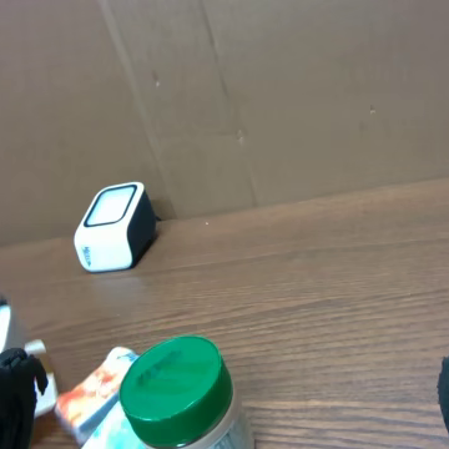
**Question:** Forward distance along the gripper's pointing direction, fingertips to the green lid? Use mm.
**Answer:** 101

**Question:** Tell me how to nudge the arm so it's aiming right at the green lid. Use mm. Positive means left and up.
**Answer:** 41, -115

